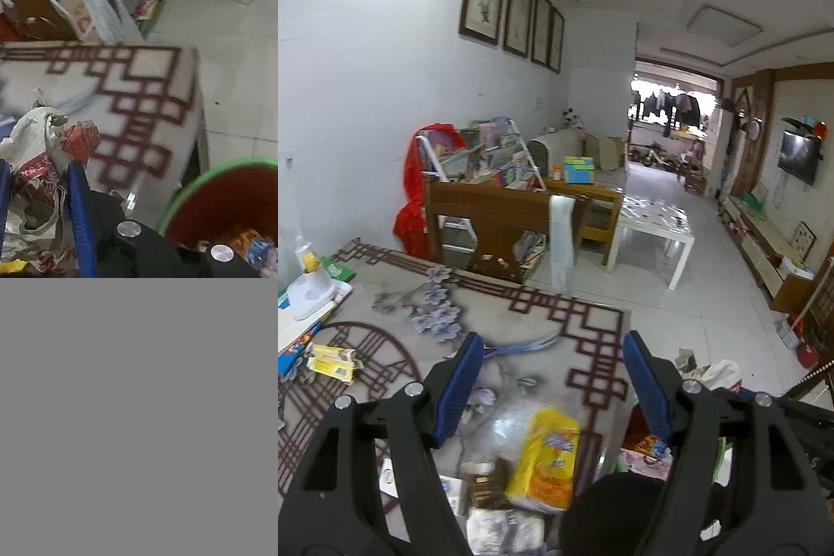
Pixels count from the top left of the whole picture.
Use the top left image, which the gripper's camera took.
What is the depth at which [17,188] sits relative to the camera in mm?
117

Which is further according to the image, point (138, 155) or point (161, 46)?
point (161, 46)

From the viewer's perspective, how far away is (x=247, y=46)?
141.6 centimetres

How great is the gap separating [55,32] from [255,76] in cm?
100.6

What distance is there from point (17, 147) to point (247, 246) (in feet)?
1.497

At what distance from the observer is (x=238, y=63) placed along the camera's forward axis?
4.515ft

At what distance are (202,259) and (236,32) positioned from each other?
1.587m

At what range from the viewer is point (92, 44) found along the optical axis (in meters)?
0.504

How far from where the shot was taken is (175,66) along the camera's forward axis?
0.427 metres

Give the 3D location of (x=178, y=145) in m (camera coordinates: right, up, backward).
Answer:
(0.049, -0.009, -0.377)

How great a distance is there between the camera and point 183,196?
0.402m

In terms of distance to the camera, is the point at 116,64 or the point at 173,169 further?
the point at 116,64

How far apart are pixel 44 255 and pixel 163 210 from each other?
0.798 feet

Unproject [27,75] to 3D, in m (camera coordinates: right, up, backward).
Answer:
(-0.197, 0.113, -0.519)

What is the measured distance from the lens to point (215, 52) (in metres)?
1.449

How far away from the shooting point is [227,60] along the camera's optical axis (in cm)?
140.9

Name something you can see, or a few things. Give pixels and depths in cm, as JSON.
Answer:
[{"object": "patterned table", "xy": [152, 77], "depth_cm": 42.9}]

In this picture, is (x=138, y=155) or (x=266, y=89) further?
(x=266, y=89)
